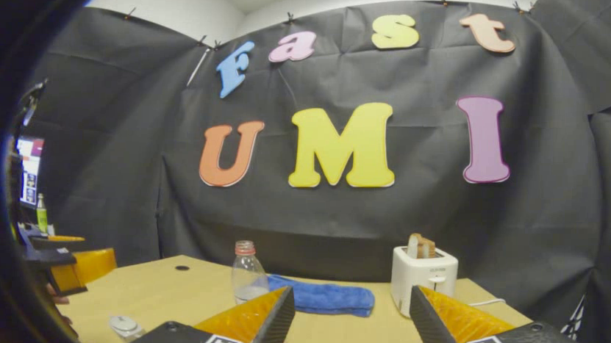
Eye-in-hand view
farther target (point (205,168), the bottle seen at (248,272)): point (205,168)
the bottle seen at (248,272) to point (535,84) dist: 40.9 in
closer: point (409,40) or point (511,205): point (511,205)
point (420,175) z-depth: 26.0 in
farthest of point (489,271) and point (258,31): point (258,31)
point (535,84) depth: 19.5 in
